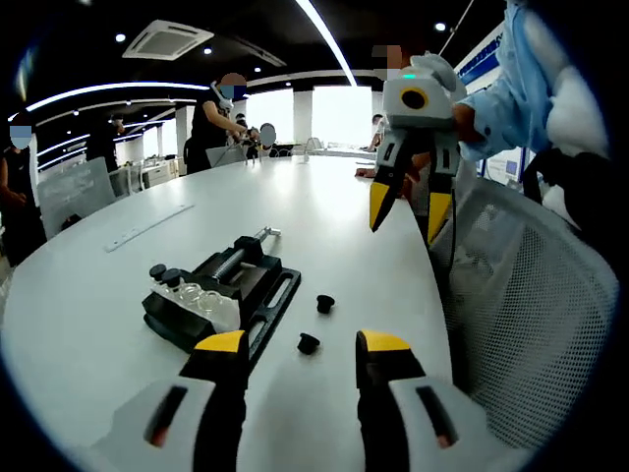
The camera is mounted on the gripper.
**Next: the point at (359, 229) or the point at (243, 320), which is closer to the camera?**
The closer one is the point at (243, 320).

**depth from camera for the loose stoppers at (310, 342)
In inches, please.**
Estimated at 6.1 inches.

**What is the depth value of the point at (392, 314)? In inches, please.**
Maybe 7.6 inches.

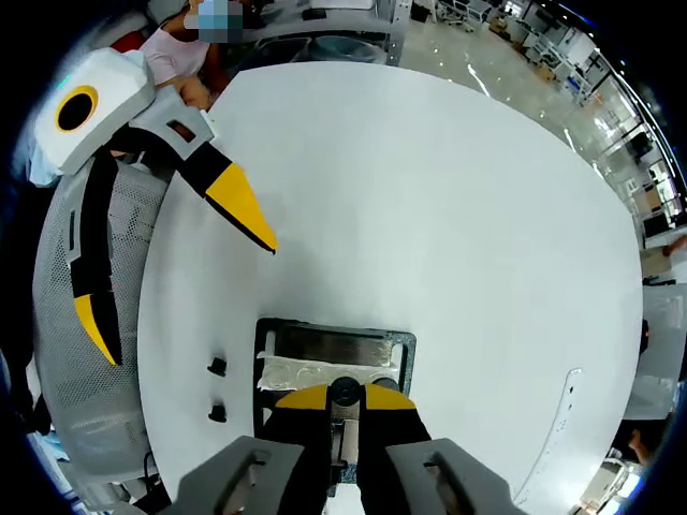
**Next: the point at (506, 187) or the small black rubber stopper at (344, 392), which is closer to the camera?**
The closer one is the small black rubber stopper at (344, 392).

**depth from camera for the point at (199, 405)
In inches, please.**
Estimated at 6.7 inches.

**What is the depth value of the point at (171, 307)? In inches, please.**
Maybe 7.3 inches.

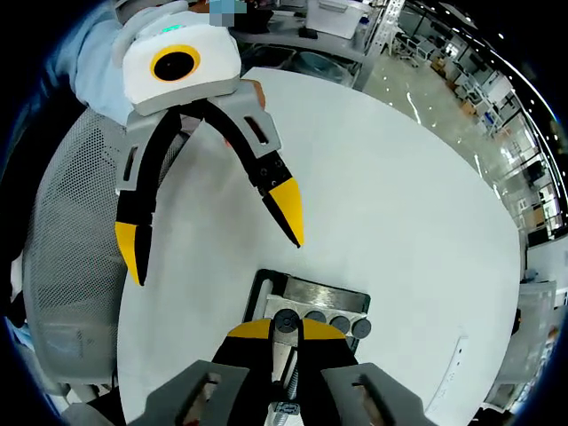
**Next: the rubber stopper at (287, 322) or the point at (415, 182), which is closer to the camera?**
The closer one is the rubber stopper at (287, 322).

**depth from camera for the point at (349, 270)
In inches, please.**
Estimated at 8.2 inches.

**What is the depth value of the point at (202, 78)? In inches, please.**
Maybe 3.0 inches.

